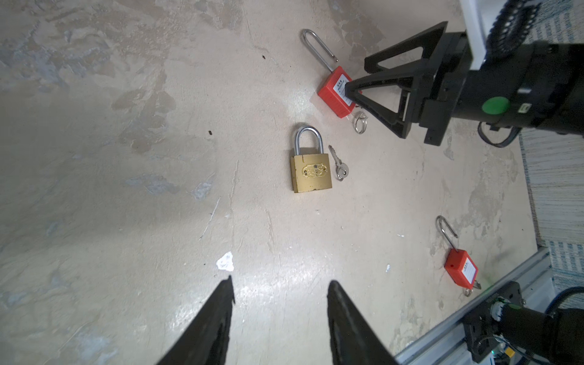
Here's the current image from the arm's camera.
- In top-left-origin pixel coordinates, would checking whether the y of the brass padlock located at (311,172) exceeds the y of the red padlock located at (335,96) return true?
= yes
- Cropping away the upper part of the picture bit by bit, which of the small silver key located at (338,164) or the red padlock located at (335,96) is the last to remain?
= the small silver key
